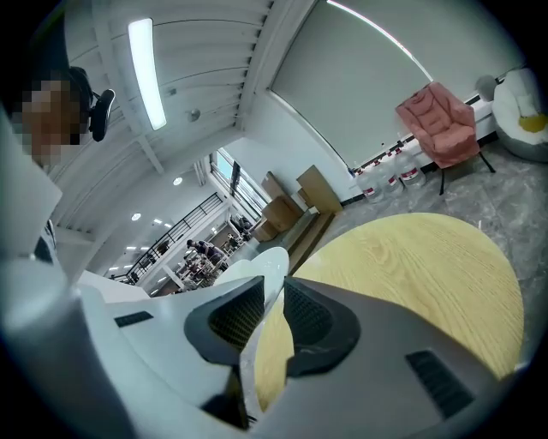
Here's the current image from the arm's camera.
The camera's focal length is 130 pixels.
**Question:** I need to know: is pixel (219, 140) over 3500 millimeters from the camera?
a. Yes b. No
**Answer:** b.

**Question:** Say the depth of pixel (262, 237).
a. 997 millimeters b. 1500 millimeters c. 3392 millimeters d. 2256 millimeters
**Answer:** c.

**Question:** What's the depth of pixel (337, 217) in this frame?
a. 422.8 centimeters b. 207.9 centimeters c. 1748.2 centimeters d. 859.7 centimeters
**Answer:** b.

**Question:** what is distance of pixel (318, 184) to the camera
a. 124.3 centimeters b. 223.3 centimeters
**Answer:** b.

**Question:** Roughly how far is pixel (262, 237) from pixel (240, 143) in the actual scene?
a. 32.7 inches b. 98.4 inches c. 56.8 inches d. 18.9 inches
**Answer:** b.

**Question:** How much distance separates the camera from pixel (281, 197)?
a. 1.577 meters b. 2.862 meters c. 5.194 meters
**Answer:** b.

